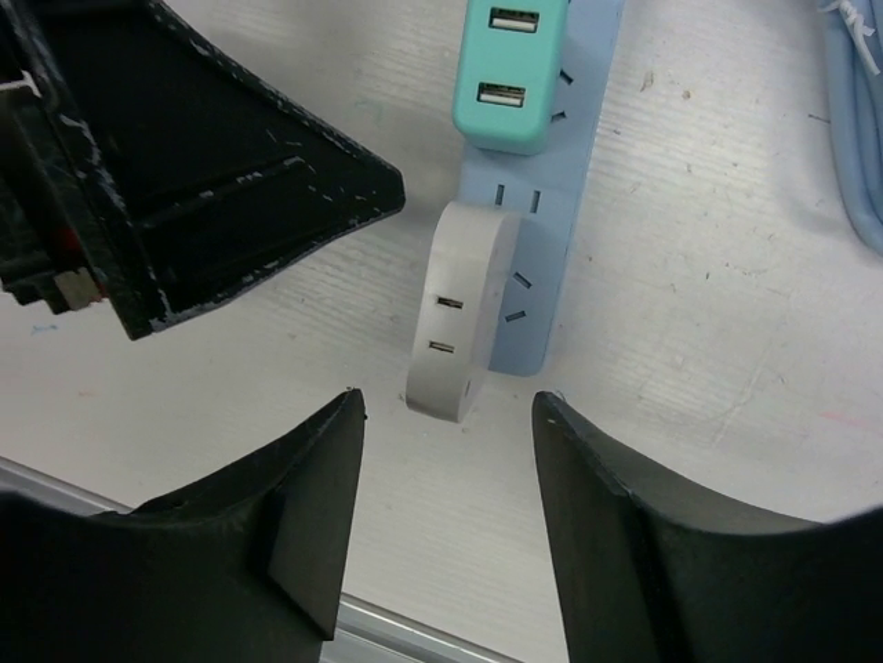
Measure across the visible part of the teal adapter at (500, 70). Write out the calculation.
Physical size ≈ 2.6 cm
Edges: (460, 65), (558, 79)
Size in the image = √((558 − 460)² + (79 − 65)²) = 99 px
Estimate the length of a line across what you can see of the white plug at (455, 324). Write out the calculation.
Physical size ≈ 6.0 cm
Edges: (435, 416), (482, 207)
Size in the image = √((482 − 435)² + (416 − 207)²) = 214 px
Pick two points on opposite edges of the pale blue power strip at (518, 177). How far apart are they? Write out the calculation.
Physical size ≈ 4.2 cm
Edges: (463, 165), (583, 191)
Size in the image = √((583 − 463)² + (191 − 165)²) = 123 px
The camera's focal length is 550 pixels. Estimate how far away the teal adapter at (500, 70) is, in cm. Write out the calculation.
Depth = focal length × physical size ÷ size in the image = 550 × 2.6 ÷ 99 = 14.4 cm
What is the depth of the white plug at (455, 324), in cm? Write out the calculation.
Depth = focal length × physical size ÷ size in the image = 550 × 6.0 ÷ 214 = 15.4 cm
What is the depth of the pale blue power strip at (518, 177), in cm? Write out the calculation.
Depth = focal length × physical size ÷ size in the image = 550 × 4.2 ÷ 123 = 18.8 cm
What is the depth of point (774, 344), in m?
0.22
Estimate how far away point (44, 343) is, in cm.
26.9
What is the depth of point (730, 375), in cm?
22.2
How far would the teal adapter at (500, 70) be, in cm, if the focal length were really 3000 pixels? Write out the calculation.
Depth = focal length × physical size ÷ size in the image = 3000 × 2.6 ÷ 99 = 78.8 cm
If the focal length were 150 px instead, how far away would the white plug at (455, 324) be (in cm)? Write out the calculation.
Depth = focal length × physical size ÷ size in the image = 150 × 6.0 ÷ 214 = 4.2 cm
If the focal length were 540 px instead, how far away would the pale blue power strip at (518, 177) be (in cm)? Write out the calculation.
Depth = focal length × physical size ÷ size in the image = 540 × 4.2 ÷ 123 = 18.4 cm
